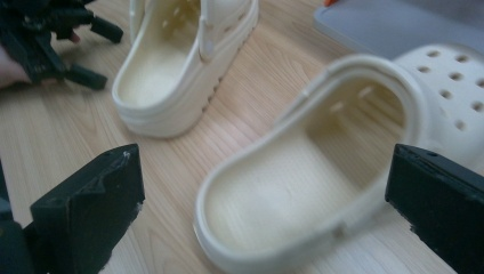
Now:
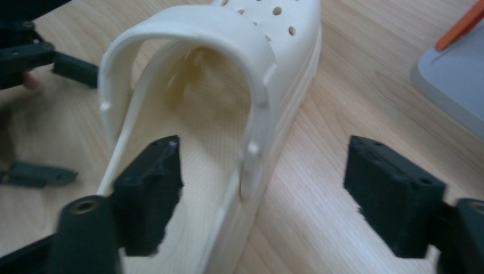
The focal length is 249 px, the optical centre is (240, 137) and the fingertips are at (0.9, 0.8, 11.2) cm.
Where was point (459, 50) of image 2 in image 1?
[338, 6]
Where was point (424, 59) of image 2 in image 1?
[317, 11]
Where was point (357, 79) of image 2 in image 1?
[280, 26]
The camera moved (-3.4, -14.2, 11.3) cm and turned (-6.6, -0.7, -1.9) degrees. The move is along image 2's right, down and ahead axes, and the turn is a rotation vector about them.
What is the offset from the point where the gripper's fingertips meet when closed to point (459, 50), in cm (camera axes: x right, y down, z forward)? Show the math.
In image 1: (338, 6)
Lens distortion: small
Without the rotation = (338, 6) rotated by (6.6, 0.7, 1.9) degrees = (354, -30)
Shift in x = 354 - 459 = -105 px
Pixels from centre = 354 - 240 = 114 px
Depth = (focal length × move right - pixels from centre × move ahead) / shift = (249 × (-3.4) - 114 × 11.3) / (-105) = (-846.6 - 1288.2) / (-105) = -2134.8 / (-105) = 20.3 cm
Right of the camera ≈ 18.0 cm
Down from the camera ≈ -7.2 cm
Offset = (right, down, depth) - fingertips = (18.0, -7.2, 20.3) - (0.9, 0.8, 11.2) = (17.1, -8.0, 9.1) cm
Between the fingers? no
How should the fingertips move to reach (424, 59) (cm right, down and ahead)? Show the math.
In image 1: (317, 11)
Lens distortion: small
Without the rotation = (317, 11) rotated by (6.6, 0.7, 1.9) degrees = (331, -25)
Shift in x = 331 - 424 = -93 px
Pixels from centre = 331 - 240 = 91 px
Depth = (focal length × move right - pixels from centre × move ahead) / shift = (249 × (-3.4) - 91 × 11.3) / (-93) = (-846.6 - 1028.3) / (-93) = -1874.9 / (-93) = 20.2 cm
Right of the camera ≈ 15.1 cm
Down from the camera ≈ -6.4 cm
Offset = (right, down, depth) - fingertips = (15.1, -6.4, 20.2) - (0.9, 0.8, 11.2) = (14.2, -7.2, 9.0) cm
Between the fingers? no
